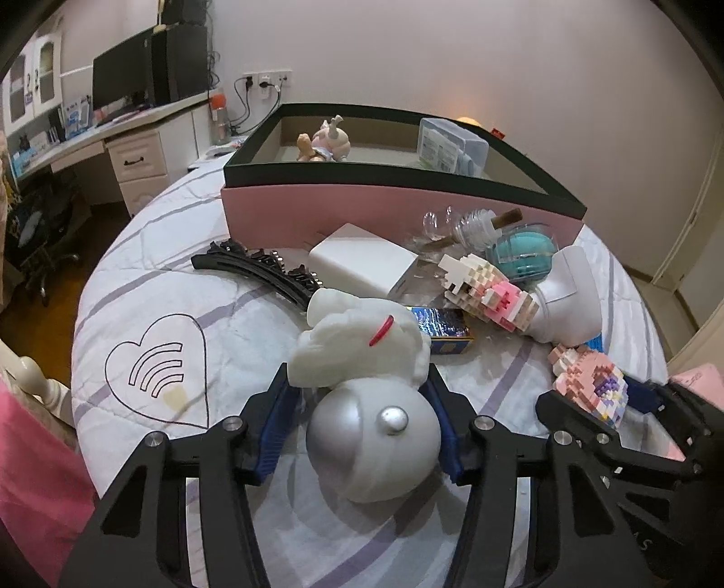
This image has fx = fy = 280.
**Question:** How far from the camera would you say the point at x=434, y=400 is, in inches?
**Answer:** 3.6 inches

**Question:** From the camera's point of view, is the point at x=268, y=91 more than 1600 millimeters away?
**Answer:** no

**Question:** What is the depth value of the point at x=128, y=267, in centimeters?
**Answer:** 14.6 centimeters

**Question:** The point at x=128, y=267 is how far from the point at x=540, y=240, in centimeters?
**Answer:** 27.9 centimeters

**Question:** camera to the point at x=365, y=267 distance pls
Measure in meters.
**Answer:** 0.142 meters

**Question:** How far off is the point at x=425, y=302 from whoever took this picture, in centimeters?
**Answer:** 15.4 centimeters

